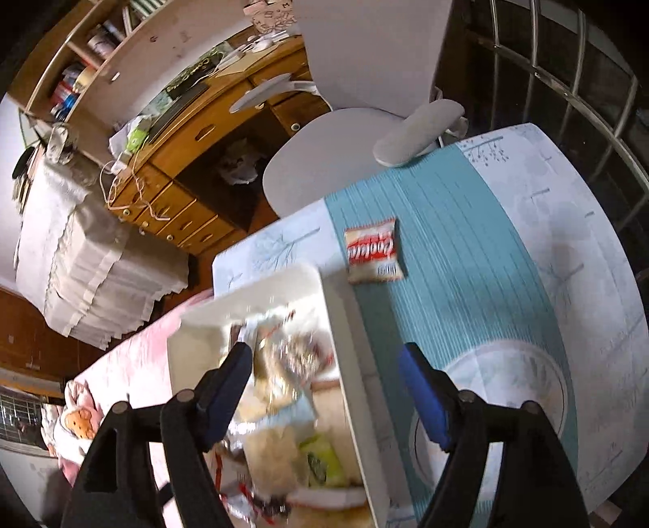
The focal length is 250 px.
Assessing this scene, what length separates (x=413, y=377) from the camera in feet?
0.297

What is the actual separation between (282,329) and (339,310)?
9.9 cm

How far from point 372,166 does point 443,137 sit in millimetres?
284

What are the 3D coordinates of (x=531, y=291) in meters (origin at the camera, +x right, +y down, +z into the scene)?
(0.246, 0.015, 0.221)

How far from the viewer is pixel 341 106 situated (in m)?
0.687

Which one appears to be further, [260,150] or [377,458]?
[260,150]

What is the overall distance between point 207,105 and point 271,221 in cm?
74.4

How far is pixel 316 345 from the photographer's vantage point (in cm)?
28.2

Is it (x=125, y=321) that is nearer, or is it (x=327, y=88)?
(x=327, y=88)

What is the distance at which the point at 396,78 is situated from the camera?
1.370 feet

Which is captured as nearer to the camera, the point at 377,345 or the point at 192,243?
the point at 377,345

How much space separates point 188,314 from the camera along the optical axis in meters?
0.298

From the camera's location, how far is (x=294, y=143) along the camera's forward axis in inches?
28.28

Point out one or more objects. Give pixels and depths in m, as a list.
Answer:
- table [527, 227]: 0.240 m

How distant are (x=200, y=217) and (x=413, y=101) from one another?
1043 mm

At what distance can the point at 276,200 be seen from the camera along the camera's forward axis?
68.4 centimetres

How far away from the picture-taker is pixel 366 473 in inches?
6.43

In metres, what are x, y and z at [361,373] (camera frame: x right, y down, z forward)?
(0.041, 0.109, 0.273)
